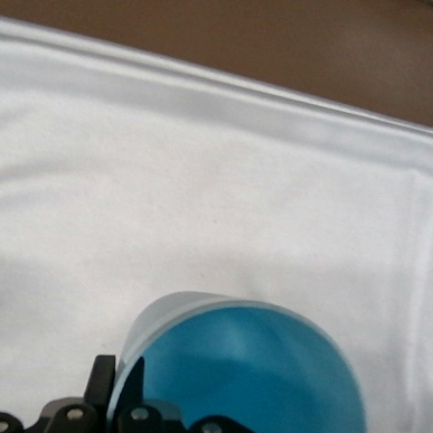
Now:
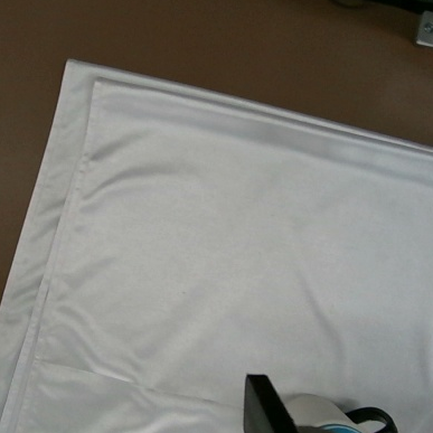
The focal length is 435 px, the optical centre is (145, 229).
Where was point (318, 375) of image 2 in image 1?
hidden
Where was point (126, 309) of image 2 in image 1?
[20, 381]
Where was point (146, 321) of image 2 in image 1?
[51, 394]
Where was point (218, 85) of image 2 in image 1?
[127, 36]
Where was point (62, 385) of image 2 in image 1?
out of view
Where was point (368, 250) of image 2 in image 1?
[334, 255]
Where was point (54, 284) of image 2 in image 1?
out of view
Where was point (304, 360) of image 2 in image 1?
hidden
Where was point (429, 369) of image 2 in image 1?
[405, 391]
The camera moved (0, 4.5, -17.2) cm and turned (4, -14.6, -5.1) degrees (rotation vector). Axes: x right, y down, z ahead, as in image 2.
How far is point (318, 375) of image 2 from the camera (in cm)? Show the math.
Same point in image 1: hidden, so can't triangulate
Estimated depth ≈ 50.8 cm
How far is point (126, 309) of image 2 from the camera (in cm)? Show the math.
Same point in image 1: (20, 381)
Lens distortion: small
With the camera's turn undone = (20, 381) rotated by (-4, 14.6, 5.1) degrees = (118, 402)
Shift in y = 402 - 309 = 93 px
Pixels from centre = 402 - 229 = 173 px
Depth = (focal length * move down - pixels from centre * move ahead) / shift = (435 * 4.5 - 173 * (-17.2)) / 93 = (1957.5 - (-2975.6)) / 93 = 4933.1 / 93 = 53.0 cm
